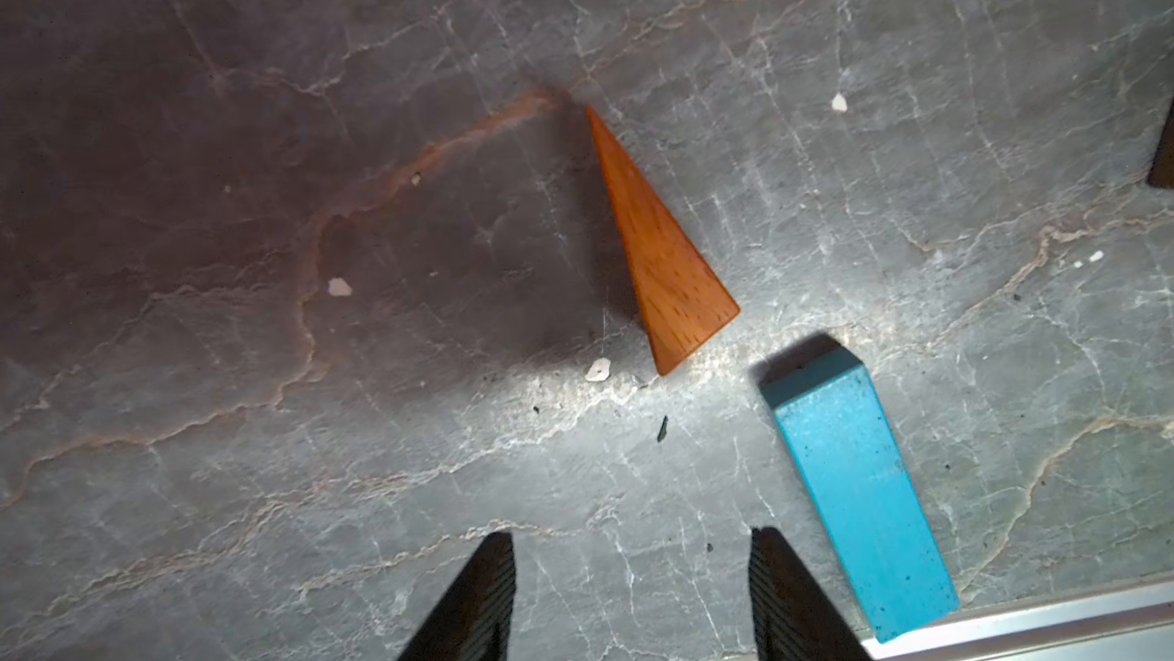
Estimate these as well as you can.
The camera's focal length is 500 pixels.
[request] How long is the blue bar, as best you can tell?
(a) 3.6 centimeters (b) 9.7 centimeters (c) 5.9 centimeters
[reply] b
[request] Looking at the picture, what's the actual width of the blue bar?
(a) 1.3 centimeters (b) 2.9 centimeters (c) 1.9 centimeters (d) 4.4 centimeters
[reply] b
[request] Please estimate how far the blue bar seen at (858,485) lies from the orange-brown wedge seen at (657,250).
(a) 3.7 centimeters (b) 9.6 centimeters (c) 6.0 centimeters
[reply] b
